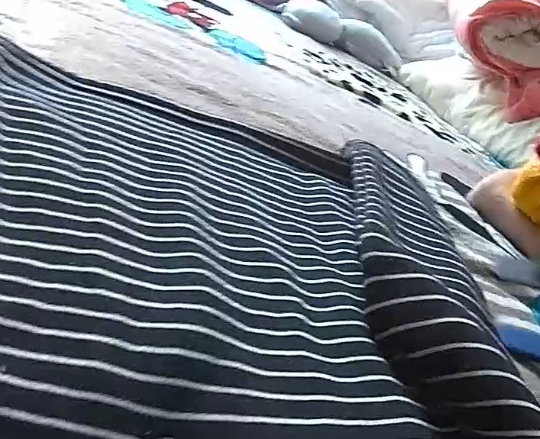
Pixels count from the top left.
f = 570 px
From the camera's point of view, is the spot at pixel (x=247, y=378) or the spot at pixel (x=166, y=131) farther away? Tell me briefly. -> It would be the spot at pixel (x=166, y=131).
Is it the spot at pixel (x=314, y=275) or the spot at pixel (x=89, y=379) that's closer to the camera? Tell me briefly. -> The closer one is the spot at pixel (x=89, y=379).
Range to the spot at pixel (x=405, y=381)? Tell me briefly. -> 8.2 inches or so.
